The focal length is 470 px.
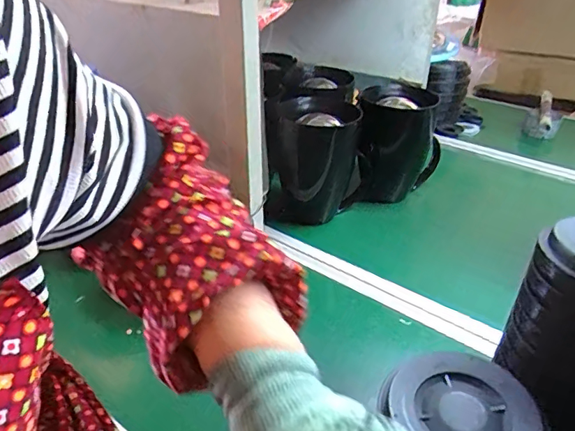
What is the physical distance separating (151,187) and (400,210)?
0.647 metres

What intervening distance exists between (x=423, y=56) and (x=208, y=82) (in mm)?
588

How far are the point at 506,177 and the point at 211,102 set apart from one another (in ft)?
2.033

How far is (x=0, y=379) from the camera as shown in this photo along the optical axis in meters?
0.204

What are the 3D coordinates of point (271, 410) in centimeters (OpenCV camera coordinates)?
(-0.8, 9.6, 23.4)

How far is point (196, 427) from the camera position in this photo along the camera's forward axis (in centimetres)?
55.8

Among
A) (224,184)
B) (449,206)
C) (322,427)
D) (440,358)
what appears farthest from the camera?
(449,206)

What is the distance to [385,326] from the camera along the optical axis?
0.622m

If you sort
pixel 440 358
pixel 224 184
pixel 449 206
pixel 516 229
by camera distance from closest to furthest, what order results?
pixel 224 184 < pixel 440 358 < pixel 516 229 < pixel 449 206

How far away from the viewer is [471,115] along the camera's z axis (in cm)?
117.1

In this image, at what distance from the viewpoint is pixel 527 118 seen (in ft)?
3.655

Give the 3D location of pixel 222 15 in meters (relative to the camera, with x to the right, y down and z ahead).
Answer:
(-0.081, -0.249, 0.590)

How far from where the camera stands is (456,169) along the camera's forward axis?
98.5 centimetres

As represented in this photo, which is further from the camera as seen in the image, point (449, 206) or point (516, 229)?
point (449, 206)

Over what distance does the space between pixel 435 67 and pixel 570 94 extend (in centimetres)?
90.6

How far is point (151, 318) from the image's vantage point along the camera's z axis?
0.301m

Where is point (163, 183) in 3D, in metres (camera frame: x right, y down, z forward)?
(-0.084, -0.022, 0.321)

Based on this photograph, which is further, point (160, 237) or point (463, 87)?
point (463, 87)

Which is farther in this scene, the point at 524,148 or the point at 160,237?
the point at 524,148

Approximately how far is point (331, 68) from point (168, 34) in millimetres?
352

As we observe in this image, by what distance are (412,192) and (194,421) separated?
57.3cm

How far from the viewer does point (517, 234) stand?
2.513 feet

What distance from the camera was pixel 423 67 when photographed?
1.059 metres
